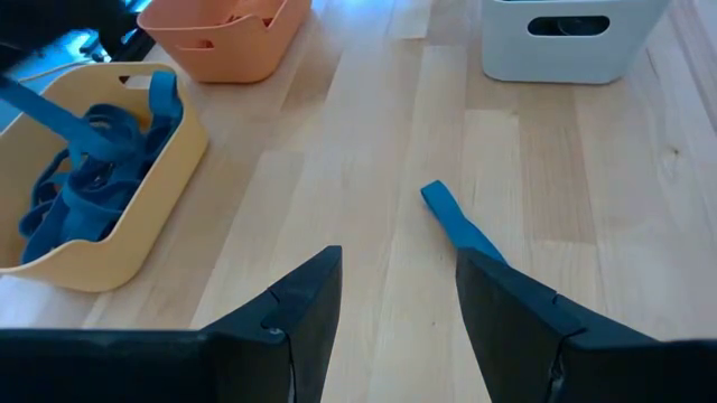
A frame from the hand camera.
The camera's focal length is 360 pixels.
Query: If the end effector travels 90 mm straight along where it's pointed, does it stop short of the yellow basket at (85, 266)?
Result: yes
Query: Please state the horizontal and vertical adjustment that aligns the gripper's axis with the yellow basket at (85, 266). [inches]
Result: left 8.1 in; down 2.8 in
